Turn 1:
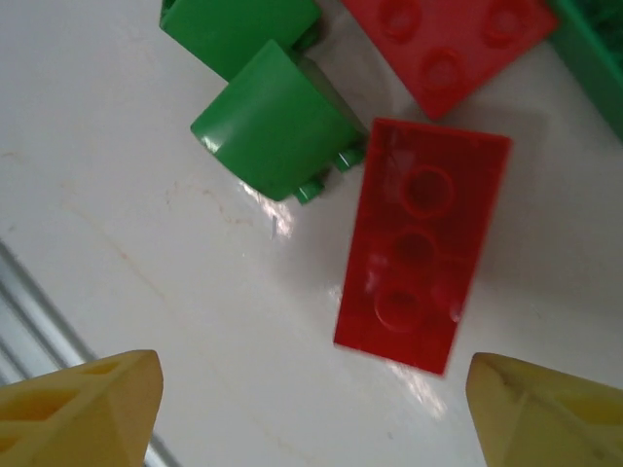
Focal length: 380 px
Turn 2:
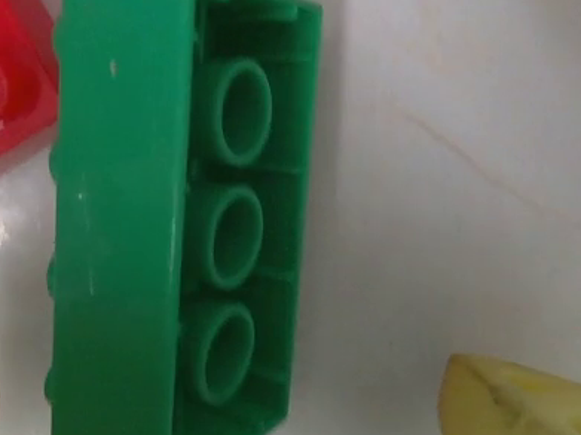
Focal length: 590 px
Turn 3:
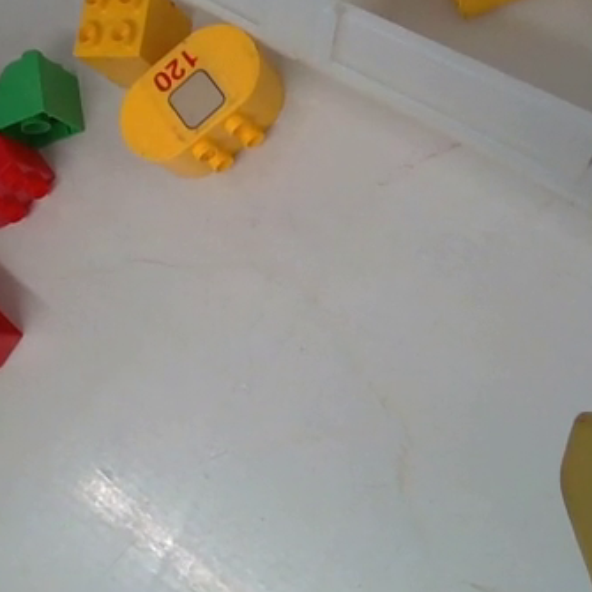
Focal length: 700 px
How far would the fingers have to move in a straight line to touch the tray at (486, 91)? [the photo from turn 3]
The fingertips are 15.6 centimeters from the tray at (486, 91).
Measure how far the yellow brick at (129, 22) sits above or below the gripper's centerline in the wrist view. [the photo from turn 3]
Looks like 1.1 centimeters up.
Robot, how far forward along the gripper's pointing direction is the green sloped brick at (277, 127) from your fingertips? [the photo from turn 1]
Looks like 2.9 centimeters.
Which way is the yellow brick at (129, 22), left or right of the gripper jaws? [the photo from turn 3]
The answer is left.
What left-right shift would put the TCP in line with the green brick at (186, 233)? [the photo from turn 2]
Around 0.4 centimeters to the left.
